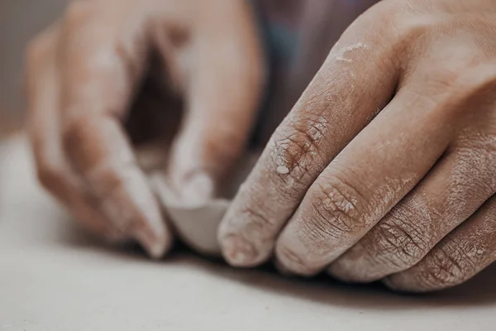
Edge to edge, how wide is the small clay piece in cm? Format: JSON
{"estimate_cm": 4.1}
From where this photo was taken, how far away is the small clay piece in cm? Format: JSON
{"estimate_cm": 32.3}
